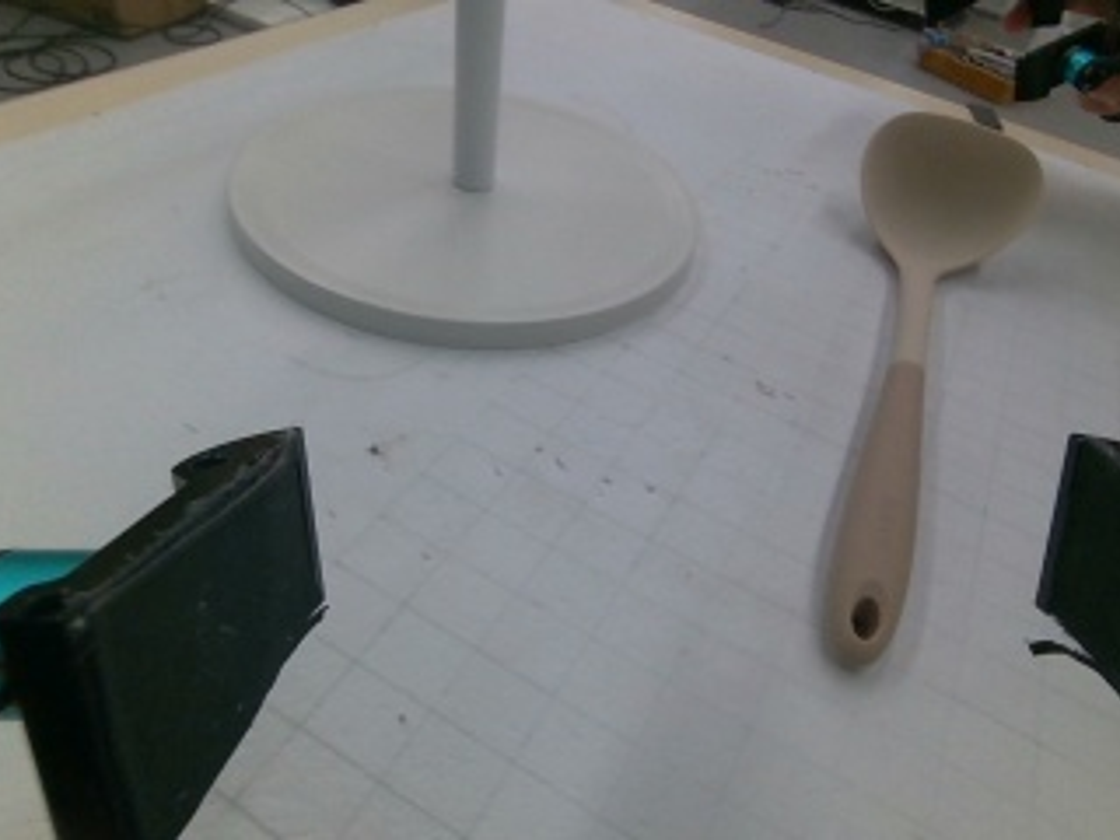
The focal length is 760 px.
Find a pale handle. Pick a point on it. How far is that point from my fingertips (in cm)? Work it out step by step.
Where the fingertips would meet: at (667, 470), depth ≈ 11.4 cm
Pale handle: at (876, 516), depth ≈ 23.7 cm
Forward = object depth - fingertip depth = 23.7 - 11.4 = 12.3 cm
Right of the fingertips ≈ 7.6 cm
Down from the fingertips ≈ 2.3 cm
Distance = √(forward² + right² + down²) = √(12.3² + 7.6² + 2.3²) = 14.6 cm
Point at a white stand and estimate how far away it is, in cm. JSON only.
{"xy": [460, 260], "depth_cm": 30.5}
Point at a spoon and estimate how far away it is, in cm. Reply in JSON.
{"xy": [950, 176], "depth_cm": 38.3}
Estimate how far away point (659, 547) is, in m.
0.233
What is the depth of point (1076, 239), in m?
0.446
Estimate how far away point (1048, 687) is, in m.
0.219
